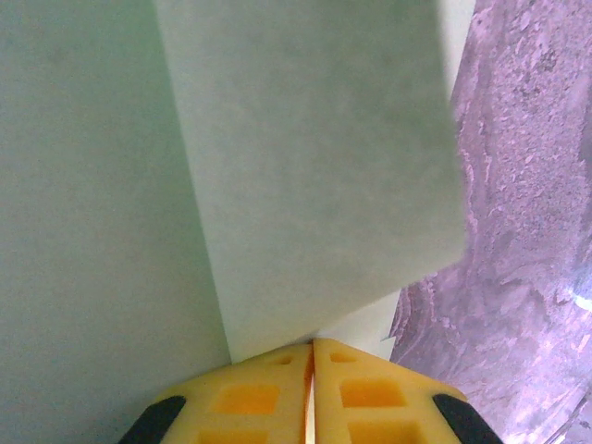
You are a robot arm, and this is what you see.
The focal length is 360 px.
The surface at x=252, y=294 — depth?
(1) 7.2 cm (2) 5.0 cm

(1) 7.2 cm

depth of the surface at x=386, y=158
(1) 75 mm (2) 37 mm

(1) 75 mm

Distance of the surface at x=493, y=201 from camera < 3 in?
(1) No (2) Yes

(1) No

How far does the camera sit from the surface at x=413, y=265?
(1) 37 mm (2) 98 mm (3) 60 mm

(2) 98 mm

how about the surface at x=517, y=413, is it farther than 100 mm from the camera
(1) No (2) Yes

(2) Yes

